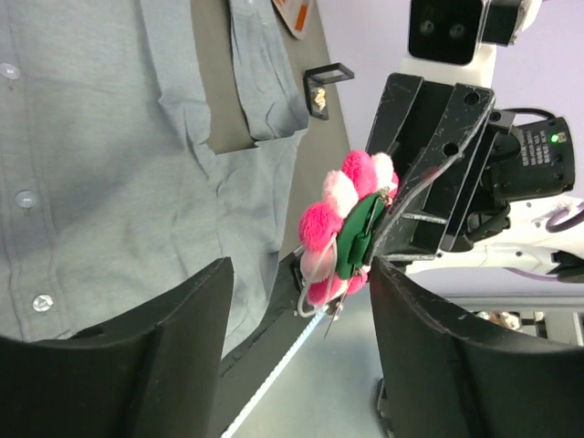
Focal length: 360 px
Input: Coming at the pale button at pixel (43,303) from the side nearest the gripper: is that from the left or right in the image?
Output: Right
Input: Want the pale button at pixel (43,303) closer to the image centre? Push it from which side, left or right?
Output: Left
